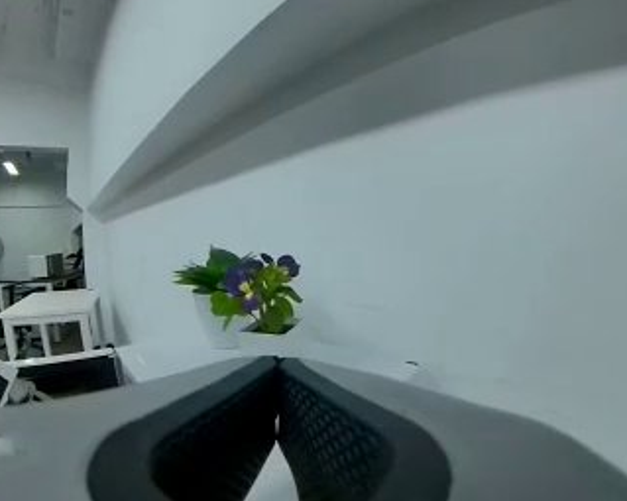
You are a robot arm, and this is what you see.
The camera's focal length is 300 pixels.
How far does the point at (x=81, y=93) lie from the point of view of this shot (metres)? 2.264 m
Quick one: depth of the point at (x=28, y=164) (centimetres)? 342.1 cm
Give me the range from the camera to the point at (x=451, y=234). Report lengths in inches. 15.0 in
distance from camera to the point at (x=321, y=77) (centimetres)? 49.4 cm
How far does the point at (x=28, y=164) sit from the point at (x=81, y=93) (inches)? 98.7 in
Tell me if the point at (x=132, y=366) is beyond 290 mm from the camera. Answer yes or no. yes
